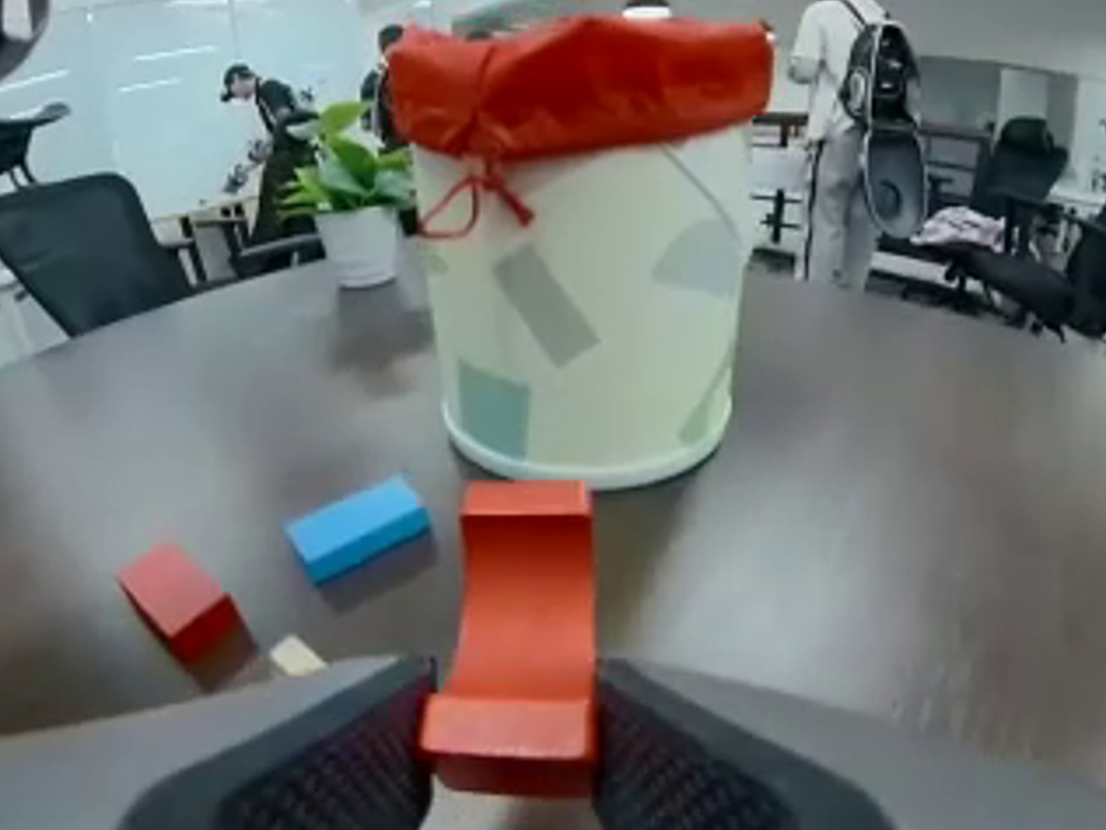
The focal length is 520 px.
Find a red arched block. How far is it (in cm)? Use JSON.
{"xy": [509, 726], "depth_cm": 9.7}
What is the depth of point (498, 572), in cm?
12.1
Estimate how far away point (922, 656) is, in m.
0.159
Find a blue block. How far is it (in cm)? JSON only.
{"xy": [362, 527], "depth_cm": 22.7}
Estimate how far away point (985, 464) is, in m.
0.251
